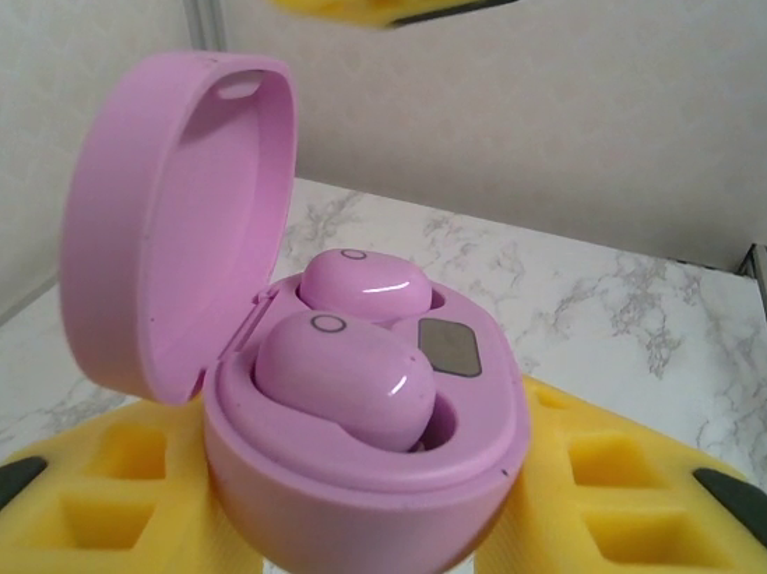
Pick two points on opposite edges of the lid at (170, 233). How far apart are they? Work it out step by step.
Physical size ≈ 3.5 cm
Edges: (132, 394), (214, 54)
Apparent size = sqrt((214 - 132)^2 + (394 - 54)^2) = 350 px
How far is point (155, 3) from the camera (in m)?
0.672
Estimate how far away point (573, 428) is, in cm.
6.5
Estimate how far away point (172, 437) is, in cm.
6.5
